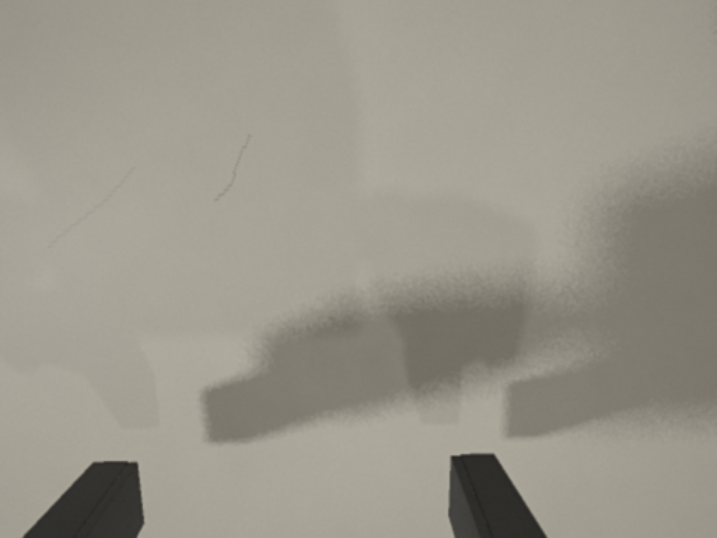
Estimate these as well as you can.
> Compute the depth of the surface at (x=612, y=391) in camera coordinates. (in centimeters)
11.9
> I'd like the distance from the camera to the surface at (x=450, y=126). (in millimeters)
103
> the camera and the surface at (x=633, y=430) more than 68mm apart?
Yes
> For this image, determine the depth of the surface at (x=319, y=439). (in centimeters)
12.0
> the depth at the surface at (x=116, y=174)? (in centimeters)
10.4
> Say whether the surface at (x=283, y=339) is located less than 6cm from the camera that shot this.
No
